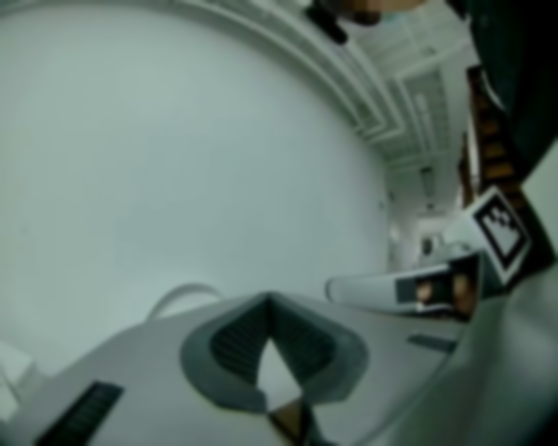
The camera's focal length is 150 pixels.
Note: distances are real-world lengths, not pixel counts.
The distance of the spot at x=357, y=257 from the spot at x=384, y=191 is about 136.6 cm.
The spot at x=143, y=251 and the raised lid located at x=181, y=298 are 19.9 cm apart.
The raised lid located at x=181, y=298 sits 42.0 cm from the camera.
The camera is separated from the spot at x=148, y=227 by 41.1 cm.
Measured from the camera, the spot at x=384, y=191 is 201.7 cm away.
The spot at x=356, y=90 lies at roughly 119.2 cm from the camera.
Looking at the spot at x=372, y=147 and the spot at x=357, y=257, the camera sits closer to the spot at x=357, y=257.
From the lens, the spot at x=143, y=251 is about 39.3 cm away.
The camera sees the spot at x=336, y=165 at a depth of 118.4 cm.
